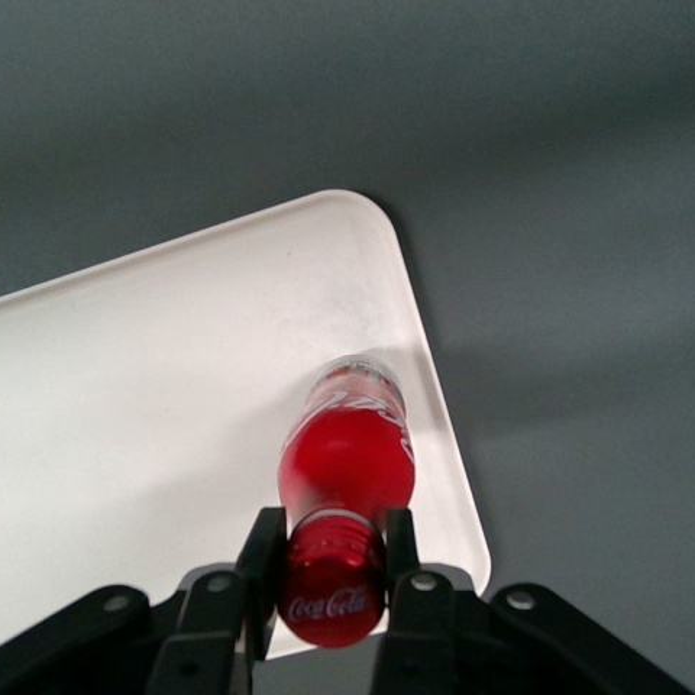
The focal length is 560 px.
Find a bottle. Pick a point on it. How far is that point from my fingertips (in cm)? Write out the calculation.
Where the fingertips would meet: at (328, 539), depth ≈ 15.5 cm
Bottle: at (348, 456), depth ≈ 18.2 cm
Forward = object depth - fingertip depth = 18.2 - 15.5 = 2.7 cm
Right of the fingertips ≈ 0.5 cm
Down from the fingertips ≈ -1.8 cm
Straight-line distance = sqrt(forward^2 + right^2 + down^2) = sqrt(2.7^2 + 0.5^2 + (-1.8)^2) = 3.3 cm
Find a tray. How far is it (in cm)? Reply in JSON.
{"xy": [93, 419], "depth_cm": 33.7}
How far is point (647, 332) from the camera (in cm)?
31.6
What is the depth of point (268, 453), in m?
0.336
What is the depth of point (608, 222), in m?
0.306
